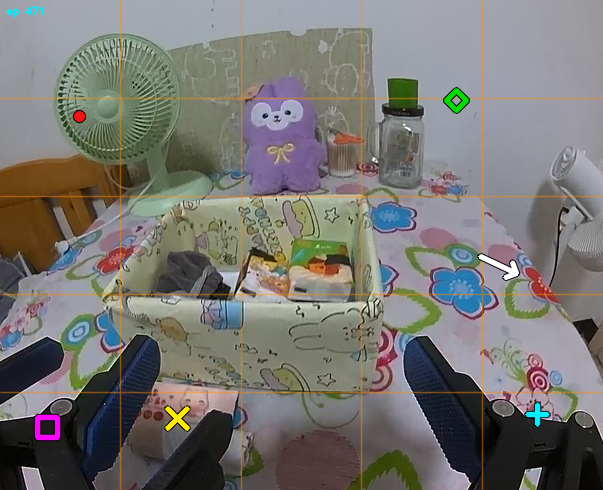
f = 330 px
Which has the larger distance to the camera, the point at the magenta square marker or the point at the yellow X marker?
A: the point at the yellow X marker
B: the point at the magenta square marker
A: the point at the yellow X marker
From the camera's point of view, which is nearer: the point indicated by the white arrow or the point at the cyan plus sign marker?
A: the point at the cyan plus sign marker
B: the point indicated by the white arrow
A: the point at the cyan plus sign marker
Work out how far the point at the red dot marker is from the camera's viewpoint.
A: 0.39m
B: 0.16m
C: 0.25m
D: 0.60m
A: 0.39m
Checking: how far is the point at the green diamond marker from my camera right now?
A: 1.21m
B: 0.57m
B: 0.57m
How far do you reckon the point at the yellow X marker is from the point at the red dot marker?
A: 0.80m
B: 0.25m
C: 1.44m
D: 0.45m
D: 0.45m
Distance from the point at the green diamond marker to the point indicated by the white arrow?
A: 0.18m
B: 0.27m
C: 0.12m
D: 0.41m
D: 0.41m
